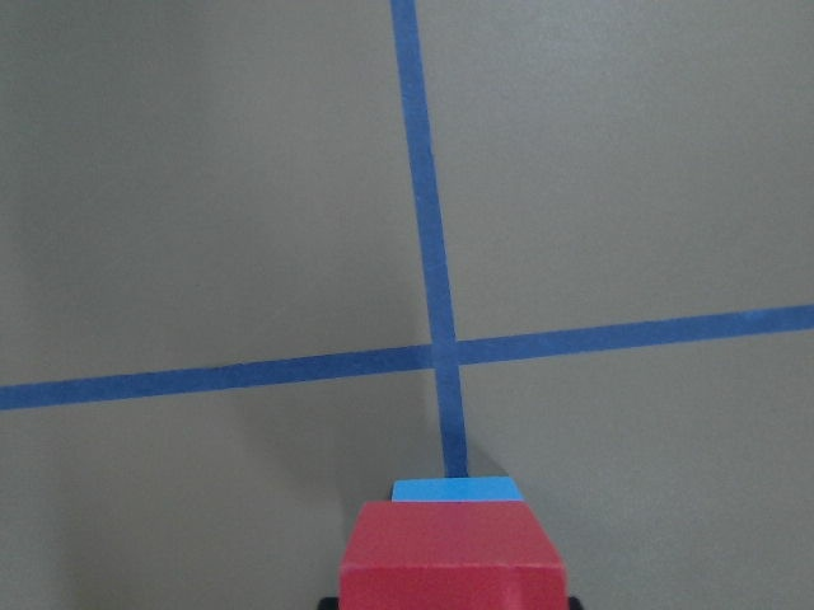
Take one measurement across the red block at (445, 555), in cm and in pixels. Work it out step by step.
True size ~ 5.1 cm
Opposite edges: (345, 555), (557, 555)
Size in pixels = 557 - 345 = 212 px
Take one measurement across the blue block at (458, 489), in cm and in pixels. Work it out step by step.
True size ~ 4.7 cm
Opposite edges: (393, 492), (517, 488)
Size in pixels = sqrt((517 - 393)**2 + (492 - 488)**2) = 124 px
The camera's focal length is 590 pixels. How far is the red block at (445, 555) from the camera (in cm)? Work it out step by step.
Distance from the camera = focal length * true size / size in pixels = 590 * 5.1 / 212 = 14.2 cm
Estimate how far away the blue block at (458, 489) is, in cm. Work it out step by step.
Distance from the camera = focal length * true size / size in pixels = 590 * 4.7 / 124 = 22.4 cm
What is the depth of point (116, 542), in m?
0.244
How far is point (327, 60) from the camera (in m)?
0.242
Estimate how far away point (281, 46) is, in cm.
24.3
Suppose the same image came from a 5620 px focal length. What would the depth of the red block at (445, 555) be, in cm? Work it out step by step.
Distance from the camera = focal length * true size / size in pixels = 5620 * 5.1 / 212 = 135.2 cm
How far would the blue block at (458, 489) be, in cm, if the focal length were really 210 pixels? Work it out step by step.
Distance from the camera = focal length * true size / size in pixels = 210 * 4.7 / 124 = 8.0 cm
